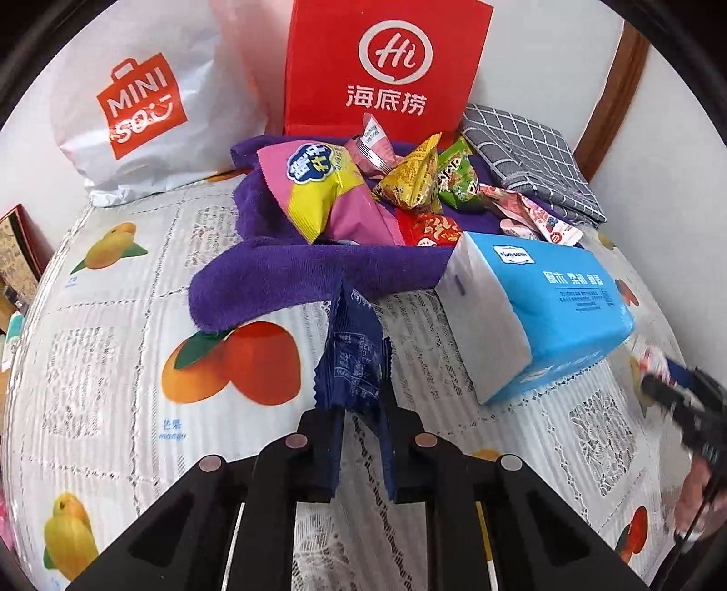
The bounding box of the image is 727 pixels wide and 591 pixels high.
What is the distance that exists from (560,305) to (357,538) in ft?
0.512

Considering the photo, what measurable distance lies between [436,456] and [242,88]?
1.081 feet

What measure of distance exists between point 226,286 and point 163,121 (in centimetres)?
20.4

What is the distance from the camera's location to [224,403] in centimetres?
12.6

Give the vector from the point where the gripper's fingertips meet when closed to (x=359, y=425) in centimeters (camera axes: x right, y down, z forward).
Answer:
(0.1, 2.0, 0.2)

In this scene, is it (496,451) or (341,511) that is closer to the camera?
(341,511)

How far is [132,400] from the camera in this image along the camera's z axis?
11.3cm

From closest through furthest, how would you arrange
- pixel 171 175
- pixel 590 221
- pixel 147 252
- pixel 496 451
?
pixel 496 451 < pixel 147 252 < pixel 171 175 < pixel 590 221

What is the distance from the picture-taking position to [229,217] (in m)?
0.211

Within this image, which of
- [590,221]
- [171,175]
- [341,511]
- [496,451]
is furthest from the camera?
[590,221]

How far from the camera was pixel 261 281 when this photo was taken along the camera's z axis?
14.6 centimetres

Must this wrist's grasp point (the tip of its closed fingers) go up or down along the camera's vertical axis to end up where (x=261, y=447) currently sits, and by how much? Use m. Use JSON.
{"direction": "down", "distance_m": 0.028}

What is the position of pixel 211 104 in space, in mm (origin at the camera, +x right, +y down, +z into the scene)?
(-140, -201, 181)

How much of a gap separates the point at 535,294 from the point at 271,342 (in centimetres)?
14.6

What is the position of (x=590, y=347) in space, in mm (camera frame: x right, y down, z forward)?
(141, 19, 126)

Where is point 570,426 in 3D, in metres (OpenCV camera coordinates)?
(0.149, 0.078, 0.143)

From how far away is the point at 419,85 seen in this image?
0.235 meters

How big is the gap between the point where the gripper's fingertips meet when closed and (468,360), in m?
0.069

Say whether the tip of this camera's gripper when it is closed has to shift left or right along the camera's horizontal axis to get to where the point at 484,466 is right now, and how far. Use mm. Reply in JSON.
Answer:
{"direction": "right", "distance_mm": 36}

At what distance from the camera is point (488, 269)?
0.431ft

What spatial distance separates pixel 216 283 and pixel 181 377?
0.184 ft

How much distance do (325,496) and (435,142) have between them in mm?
224

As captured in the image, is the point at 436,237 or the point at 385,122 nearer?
the point at 436,237

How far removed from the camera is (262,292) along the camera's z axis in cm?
15.1

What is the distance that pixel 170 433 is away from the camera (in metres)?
0.110

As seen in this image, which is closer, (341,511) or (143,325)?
(341,511)

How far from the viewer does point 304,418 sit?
0.293ft
